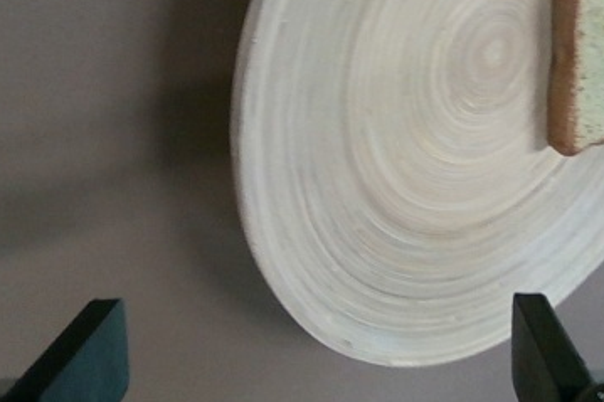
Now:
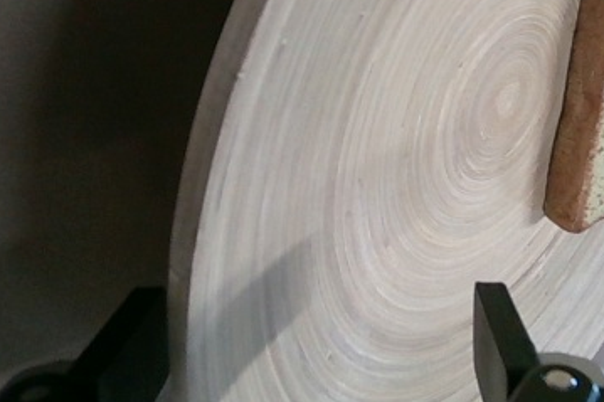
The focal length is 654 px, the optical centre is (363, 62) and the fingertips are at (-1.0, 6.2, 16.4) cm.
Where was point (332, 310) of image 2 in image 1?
[357, 197]
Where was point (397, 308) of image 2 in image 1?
[414, 205]
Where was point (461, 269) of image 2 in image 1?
[471, 182]
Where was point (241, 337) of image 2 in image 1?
[282, 199]
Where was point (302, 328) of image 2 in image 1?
[331, 205]
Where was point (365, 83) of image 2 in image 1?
[361, 44]
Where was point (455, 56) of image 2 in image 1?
[438, 22]
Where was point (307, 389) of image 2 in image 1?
[340, 246]
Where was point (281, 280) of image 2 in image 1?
[311, 170]
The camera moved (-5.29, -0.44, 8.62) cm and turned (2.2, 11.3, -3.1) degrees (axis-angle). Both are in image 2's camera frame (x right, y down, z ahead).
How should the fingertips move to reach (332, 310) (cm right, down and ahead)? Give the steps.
Match in image 1: (357, 197)
Lens distortion: small
Corrected for the turn = (357, 197) rotated by (-2.2, -11.3, 3.1) degrees = (217, 223)
Disparity in x = 217 - 332 = -115 px
Pixels from centre = 217 - 363 = -146 px
Depth = (focal length × move right - pixels from centre × move ahead) / disparity = (654 × (-5.29) - (-146) × 8.62) / (-115) = (-3459.66 - (-1258.52)) / (-115) = -2201.14 / (-115) = 19.1 cm
Right of the camera = (x - centre x) × depth / focal length = (332 - 363) × 19.1 / 654 = -0.9 cm
Down from the camera = (y - centre y) × depth / focal length = (310 - 62) × 19.1 / 654 = 7.2 cm
Offset = (right, down, depth) - fingertips = (-0.9, 7.2, 19.1) - (-1.0, 6.2, 16.4) = (0.1, 1.0, 2.7) cm
Would the fingertips close on that exact spot? no
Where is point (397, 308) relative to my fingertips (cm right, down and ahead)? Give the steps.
Match in image 1: (414, 205)
Lens distortion: small
Corrected for the turn = (414, 205) rotated by (-2.2, -11.3, 3.1) degrees = (276, 232)
Disparity in x = 276 - 397 = -121 px
Pixels from centre = 276 - 363 = -87 px
Depth = (focal length × move right - pixels from centre × move ahead) / disparity = (654 × (-5.29) - (-87) × 8.62) / (-121) = (-3459.66 - (-749.94)) / (-121) = -2709.72 / (-121) = 22.4 cm
Right of the camera = (x - centre x) × depth / focal length = (397 - 363) × 22.4 / 654 = 1.2 cm
Down from the camera = (y - centre y) × depth / focal length = (308 - 62) × 22.4 / 654 = 8.4 cm
Offset = (right, down, depth) - fingertips = (1.2, 8.4, 22.4) - (-1.0, 6.2, 16.4) = (2.2, 2.2, 6.0) cm
Would the fingertips close on that exact spot? no
